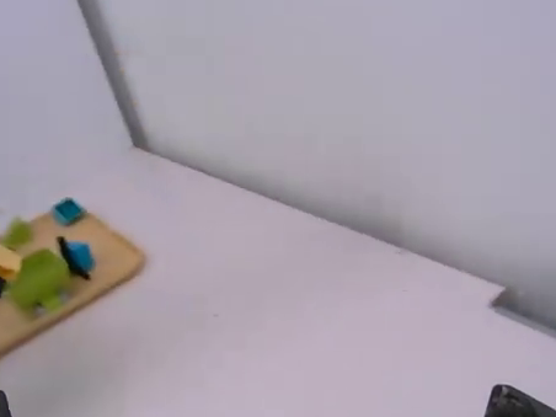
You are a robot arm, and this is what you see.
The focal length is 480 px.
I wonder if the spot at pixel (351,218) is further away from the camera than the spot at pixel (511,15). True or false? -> True
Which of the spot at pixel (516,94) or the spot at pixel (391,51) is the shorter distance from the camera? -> The spot at pixel (516,94)
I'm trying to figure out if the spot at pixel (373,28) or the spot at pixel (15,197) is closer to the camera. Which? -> The spot at pixel (373,28)
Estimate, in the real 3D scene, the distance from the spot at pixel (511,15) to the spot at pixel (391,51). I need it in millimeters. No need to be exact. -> 103 mm
